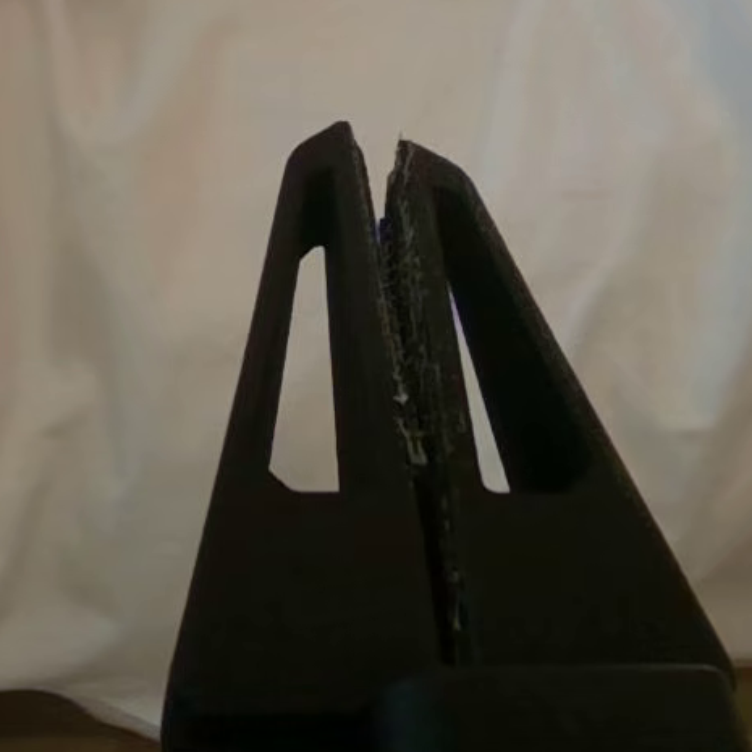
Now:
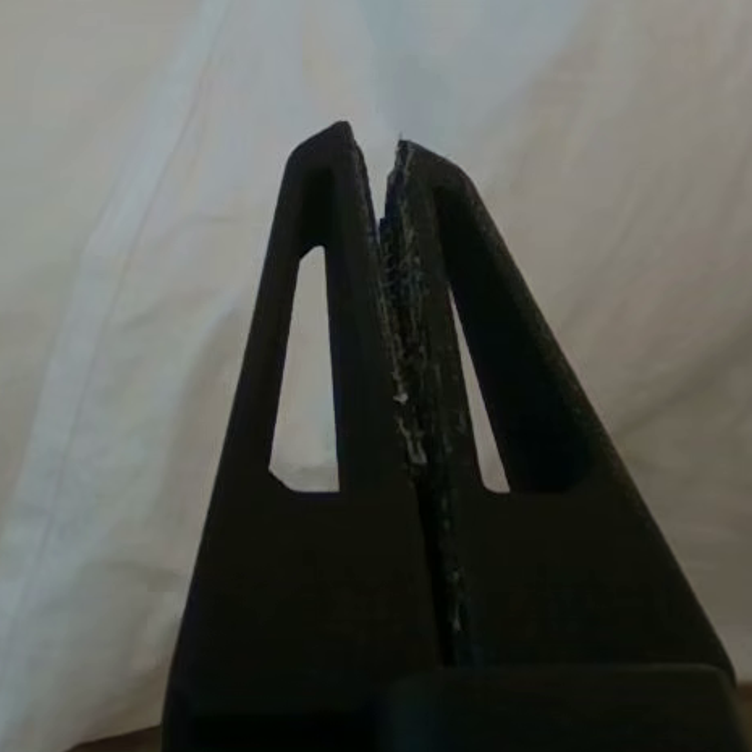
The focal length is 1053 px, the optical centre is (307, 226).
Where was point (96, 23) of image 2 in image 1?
[416, 10]
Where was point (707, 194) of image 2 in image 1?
out of view
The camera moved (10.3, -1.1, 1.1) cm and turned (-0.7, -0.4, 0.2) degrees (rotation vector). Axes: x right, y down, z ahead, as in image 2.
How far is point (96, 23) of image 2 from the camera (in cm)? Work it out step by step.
In image 1: (416, 10)
Lens distortion: small
Corrected for the turn = (416, 10) rotated by (0.7, 0.4, -0.2) degrees = (423, -4)
Parallax in x = 423 - 96 = 327 px
Pixels from centre = 423 - 307 = 116 px
Depth = (focal length * move right - pixels from centre * move ahead) / parallax = (1053 * 10.3 - 116 * 1.1) / 327 = (10845.9 - 127.6) / 327 = 10718.3 / 327 = 32.8 cm
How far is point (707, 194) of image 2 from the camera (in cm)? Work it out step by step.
In image 1: out of view, so can't triangulate
Depth ~ 28.1 cm
